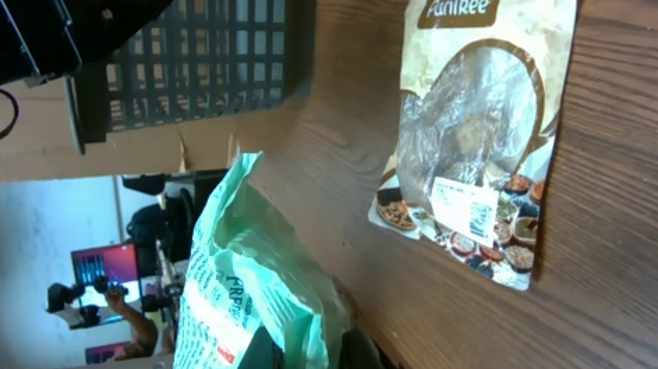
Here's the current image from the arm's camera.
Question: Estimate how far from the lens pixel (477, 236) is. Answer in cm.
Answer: About 30.7 cm.

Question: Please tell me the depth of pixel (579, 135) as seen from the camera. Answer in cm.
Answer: About 26.2 cm.

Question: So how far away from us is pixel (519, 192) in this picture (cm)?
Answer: About 28.4 cm.

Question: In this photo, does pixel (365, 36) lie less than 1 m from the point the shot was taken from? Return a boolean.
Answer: True

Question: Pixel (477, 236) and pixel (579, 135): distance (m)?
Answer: About 0.090 m.

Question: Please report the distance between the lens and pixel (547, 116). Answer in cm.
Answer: About 27.2 cm.

